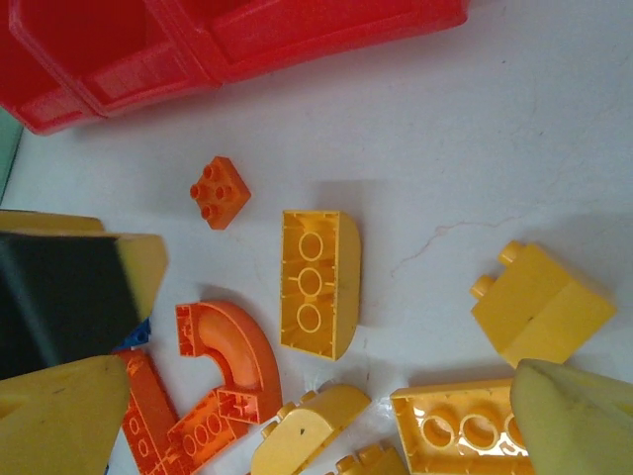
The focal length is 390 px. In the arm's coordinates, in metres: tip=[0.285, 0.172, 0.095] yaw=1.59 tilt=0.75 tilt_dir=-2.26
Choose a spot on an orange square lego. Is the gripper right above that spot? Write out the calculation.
Orange square lego: at (221, 193)
Going straight down, the gripper lands at: (435, 318)
Offset right in the image: about -0.122 m
Offset up in the image: about 0.058 m
Image right, in the arm's axes = (cos(yaw), sin(yaw)) = (cos(1.59), sin(1.59)) = (-0.019, 1.000)
Image up, in the arm's axes = (-sin(yaw), cos(yaw)) = (-1.000, -0.019)
Move = offset right * image right + offset up * image up = -0.122 * (-0.019, 1.000) + 0.058 * (-1.000, -0.019) = (-0.056, -0.123) m
Target = tip + move = (0.285, 0.172) + (-0.056, -0.123) = (0.229, 0.049) m
Distance to move = sqrt((-0.056)^2 + (-0.123)^2) = 0.135 m
Lined up (within 0.02 m)? 0.135 >= 0.02, so no
